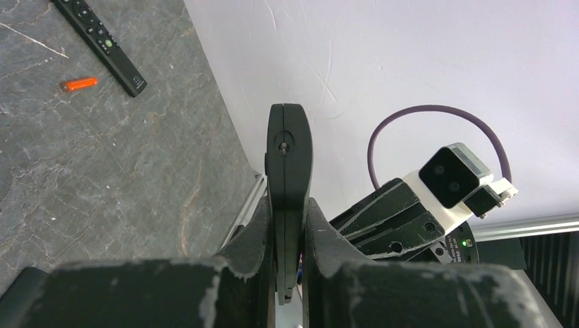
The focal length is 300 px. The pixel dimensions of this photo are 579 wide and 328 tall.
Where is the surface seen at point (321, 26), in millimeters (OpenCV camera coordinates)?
(60, -298, 634)

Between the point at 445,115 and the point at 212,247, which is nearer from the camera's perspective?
the point at 212,247

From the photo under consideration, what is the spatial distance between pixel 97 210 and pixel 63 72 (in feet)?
0.53

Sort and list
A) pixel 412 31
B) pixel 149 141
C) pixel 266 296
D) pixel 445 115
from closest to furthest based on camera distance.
pixel 266 296
pixel 149 141
pixel 412 31
pixel 445 115

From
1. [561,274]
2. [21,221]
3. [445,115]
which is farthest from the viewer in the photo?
[561,274]

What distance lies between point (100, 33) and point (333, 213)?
0.67 meters

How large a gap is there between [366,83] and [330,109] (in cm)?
10.0

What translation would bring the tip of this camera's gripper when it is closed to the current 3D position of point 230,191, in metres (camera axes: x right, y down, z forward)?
(-0.137, 0.040, 0.495)

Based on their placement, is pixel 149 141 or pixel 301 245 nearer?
pixel 301 245

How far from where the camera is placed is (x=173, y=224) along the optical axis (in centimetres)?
45.4

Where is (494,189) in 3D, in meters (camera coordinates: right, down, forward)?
(0.160, 0.020, 0.233)

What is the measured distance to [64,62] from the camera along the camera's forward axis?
0.34m

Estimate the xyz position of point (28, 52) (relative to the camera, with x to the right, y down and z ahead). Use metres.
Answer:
(-0.273, -0.115, 0.300)

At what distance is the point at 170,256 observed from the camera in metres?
0.43

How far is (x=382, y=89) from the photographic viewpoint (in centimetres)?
67.4

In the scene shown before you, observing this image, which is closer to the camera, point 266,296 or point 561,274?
point 266,296

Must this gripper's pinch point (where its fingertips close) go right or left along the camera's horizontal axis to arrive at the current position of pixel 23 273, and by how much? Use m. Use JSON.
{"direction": "left", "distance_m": 0.238}

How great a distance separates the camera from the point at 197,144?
1.838 ft

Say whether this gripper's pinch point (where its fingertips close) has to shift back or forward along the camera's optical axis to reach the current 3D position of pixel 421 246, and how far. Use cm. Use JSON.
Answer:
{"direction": "forward", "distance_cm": 6.6}

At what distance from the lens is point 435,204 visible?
0.808ft

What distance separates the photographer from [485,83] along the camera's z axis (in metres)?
0.63

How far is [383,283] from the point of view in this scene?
0.107 ft

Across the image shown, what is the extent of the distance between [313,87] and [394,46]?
19.8 centimetres

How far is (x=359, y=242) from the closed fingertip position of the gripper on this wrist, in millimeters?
90

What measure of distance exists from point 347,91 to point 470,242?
47.6cm

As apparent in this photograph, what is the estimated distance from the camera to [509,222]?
780 millimetres

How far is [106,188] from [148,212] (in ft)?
0.24
